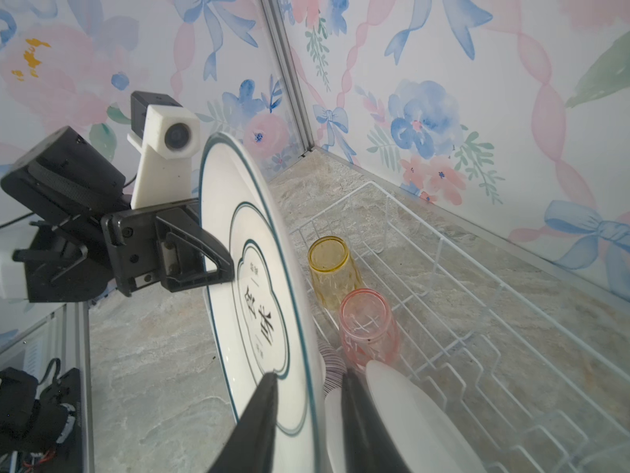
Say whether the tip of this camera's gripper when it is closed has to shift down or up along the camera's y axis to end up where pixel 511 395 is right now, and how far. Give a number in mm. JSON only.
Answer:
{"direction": "down", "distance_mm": 128}

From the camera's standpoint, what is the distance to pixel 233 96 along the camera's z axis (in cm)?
66.3

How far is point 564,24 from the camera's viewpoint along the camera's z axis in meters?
0.28

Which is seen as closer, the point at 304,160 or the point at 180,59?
the point at 180,59

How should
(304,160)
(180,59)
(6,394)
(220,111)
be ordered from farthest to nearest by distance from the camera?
(304,160), (220,111), (180,59), (6,394)

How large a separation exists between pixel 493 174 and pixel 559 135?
0.327 feet

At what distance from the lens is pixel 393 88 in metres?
0.49

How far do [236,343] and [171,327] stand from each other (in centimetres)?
39.1

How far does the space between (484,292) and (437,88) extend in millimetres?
310

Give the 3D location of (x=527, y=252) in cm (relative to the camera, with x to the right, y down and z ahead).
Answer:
(36.1, 2.5, 45.8)

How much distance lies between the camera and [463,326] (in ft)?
1.29

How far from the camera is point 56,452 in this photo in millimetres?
411

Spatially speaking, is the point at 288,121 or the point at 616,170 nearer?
the point at 616,170

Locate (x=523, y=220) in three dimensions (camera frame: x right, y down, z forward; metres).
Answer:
(0.336, -0.023, 0.435)

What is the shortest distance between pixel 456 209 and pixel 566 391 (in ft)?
1.00

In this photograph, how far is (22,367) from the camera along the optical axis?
0.54 metres

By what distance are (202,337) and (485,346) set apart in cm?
46.2

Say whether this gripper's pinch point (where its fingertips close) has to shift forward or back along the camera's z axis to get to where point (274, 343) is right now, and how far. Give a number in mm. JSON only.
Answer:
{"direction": "forward", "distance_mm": 56}

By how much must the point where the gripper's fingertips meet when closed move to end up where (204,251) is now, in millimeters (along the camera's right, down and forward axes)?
(-79, -40, 102)

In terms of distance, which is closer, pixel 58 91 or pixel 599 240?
pixel 599 240

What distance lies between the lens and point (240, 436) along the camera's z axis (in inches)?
2.57

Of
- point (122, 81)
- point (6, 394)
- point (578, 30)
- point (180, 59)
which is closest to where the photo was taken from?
point (578, 30)

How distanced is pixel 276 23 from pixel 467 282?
2.197 ft

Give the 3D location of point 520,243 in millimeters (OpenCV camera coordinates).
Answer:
(350, 11, 461)

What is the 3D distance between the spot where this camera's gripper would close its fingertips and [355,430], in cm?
2.6

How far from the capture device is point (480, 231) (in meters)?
0.49

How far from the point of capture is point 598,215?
1.157 feet
